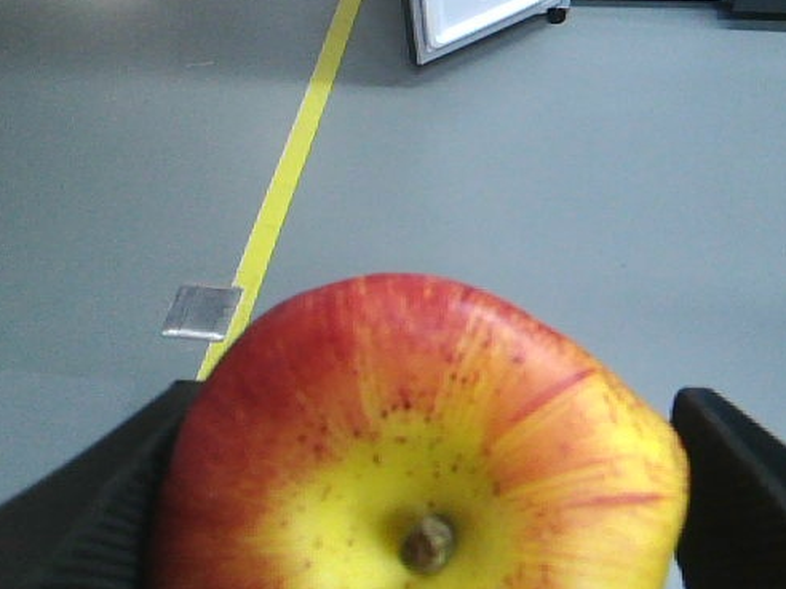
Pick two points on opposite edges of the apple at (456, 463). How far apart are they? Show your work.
Actual span ≈ 6.7 cm
Edge pixels: (171, 463), (686, 463)
Apparent span = 686 - 171 = 515 px
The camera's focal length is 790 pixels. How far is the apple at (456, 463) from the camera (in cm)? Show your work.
Depth = focal length * actual span / apparent span = 790 * 6.7 / 515 = 10.3 cm
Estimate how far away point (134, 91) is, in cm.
184.0
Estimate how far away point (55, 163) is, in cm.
170.9
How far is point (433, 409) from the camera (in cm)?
9.9
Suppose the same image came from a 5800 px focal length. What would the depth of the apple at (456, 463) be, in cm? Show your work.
Depth = focal length * actual span / apparent span = 5800 * 6.7 / 515 = 75.5 cm
